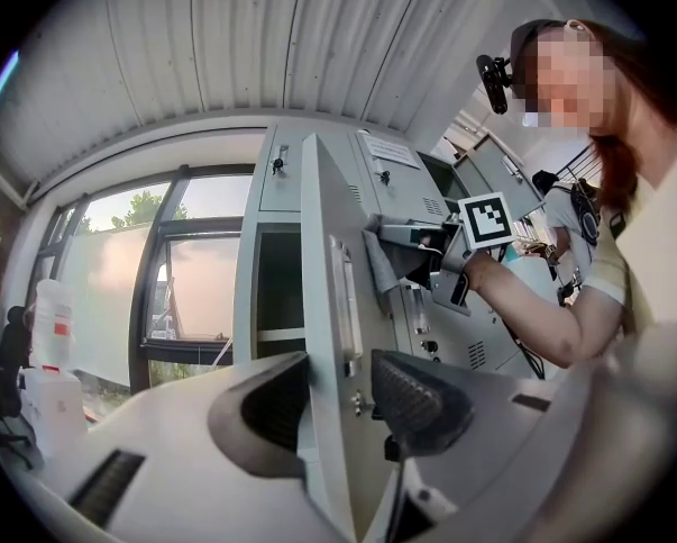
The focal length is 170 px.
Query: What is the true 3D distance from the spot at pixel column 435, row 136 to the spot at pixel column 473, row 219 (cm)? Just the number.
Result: 188.9
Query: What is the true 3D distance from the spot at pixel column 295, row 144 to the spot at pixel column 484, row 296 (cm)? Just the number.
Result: 60.9
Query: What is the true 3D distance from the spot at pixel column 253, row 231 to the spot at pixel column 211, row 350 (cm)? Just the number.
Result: 84.7
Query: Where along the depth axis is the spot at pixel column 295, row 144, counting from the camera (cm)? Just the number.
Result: 45.1
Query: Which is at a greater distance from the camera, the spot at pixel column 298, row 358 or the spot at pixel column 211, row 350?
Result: spot at pixel column 211, row 350
